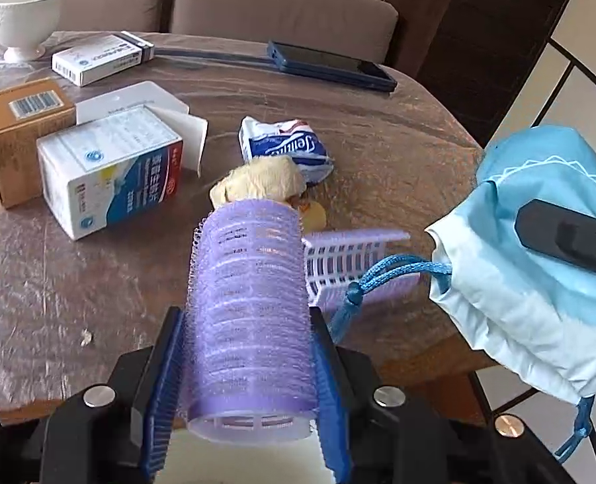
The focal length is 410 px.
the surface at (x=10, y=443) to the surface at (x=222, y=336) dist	6.0 cm.
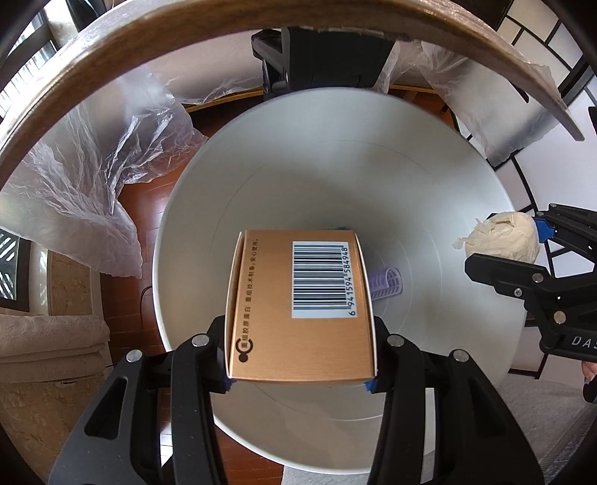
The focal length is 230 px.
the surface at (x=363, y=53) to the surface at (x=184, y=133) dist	51.1 cm.
